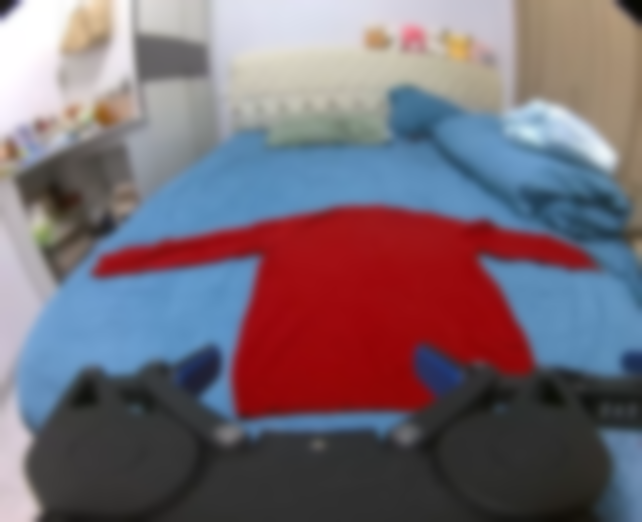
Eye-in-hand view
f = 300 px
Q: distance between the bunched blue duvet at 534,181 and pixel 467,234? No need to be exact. My estimate is 12 inches.
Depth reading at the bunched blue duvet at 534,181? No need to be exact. Maybe 25 inches.
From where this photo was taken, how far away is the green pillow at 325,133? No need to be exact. The green pillow at 325,133 sits about 55 inches away.
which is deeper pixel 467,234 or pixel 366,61 Pixel 366,61 is more distant.
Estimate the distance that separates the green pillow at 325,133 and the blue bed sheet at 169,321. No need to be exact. It comes to 51 inches.
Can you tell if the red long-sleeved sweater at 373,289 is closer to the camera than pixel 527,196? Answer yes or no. yes
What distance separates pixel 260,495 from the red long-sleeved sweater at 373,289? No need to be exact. 17 inches
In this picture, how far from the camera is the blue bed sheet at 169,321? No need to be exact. It's 17 inches away.
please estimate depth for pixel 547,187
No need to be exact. Around 24 inches.
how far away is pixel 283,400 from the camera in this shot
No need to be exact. Pixel 283,400 sits about 12 inches away.
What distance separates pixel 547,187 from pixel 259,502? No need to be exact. My estimate is 36 inches.
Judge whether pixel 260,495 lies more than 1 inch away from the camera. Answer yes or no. yes
